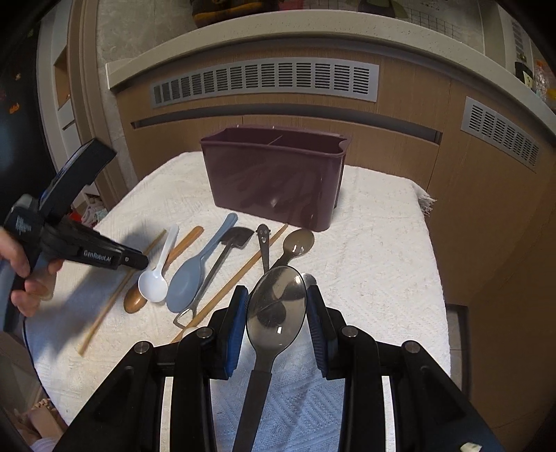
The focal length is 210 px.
> What distance is pixel (292, 320) from the camera at? [mm] Roughly is fine.
112 millimetres.
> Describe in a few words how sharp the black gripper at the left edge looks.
Slightly blurry
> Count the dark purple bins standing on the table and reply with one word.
One
> What is the direct line distance between the white cloth at (382, 243) and the dark translucent spoon at (276, 298)? [mm] Roughly is fine.
192 millimetres.
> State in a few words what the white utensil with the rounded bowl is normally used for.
Scooping or stirring food
> The white spoon at (153, 283) is how far from the camera? [mm] Roughly is fine.
197 millimetres.
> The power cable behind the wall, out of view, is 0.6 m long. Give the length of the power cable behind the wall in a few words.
0.6 m
